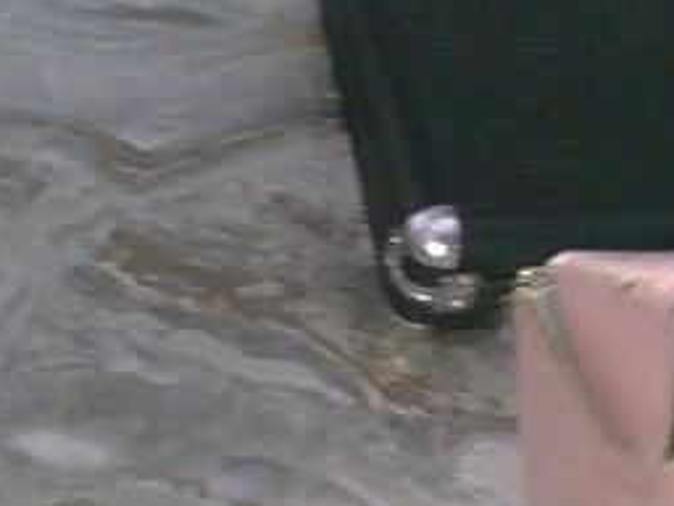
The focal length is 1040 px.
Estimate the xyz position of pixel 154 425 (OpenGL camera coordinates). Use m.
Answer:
(-0.063, -0.061, -0.362)

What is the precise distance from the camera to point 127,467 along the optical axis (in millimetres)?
351

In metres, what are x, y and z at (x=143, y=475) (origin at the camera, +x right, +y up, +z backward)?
(-0.065, -0.075, -0.349)

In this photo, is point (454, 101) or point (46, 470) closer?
point (46, 470)

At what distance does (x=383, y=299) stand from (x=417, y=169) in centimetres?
6.3

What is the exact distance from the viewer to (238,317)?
39.4 centimetres

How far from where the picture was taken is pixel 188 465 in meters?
0.354

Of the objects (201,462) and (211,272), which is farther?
(211,272)

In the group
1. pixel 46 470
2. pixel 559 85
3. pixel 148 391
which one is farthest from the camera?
pixel 559 85

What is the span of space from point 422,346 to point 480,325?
0.082 feet

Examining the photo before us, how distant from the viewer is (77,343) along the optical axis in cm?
37.9

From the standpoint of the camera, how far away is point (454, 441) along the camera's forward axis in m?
0.372

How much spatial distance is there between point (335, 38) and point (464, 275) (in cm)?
14.6

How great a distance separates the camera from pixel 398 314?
0.404 m

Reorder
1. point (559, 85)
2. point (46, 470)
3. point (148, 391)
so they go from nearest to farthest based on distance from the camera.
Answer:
point (46, 470) → point (148, 391) → point (559, 85)

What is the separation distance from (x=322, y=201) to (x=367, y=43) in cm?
6.7

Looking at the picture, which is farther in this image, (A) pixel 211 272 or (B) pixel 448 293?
(A) pixel 211 272

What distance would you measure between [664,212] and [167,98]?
0.711ft

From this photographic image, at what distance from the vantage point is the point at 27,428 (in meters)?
0.356

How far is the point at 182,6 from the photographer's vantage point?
0.499m

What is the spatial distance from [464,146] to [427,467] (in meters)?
0.116

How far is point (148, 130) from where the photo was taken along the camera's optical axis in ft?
1.470

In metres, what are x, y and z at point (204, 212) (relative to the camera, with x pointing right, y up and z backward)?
(-0.052, 0.015, -0.425)
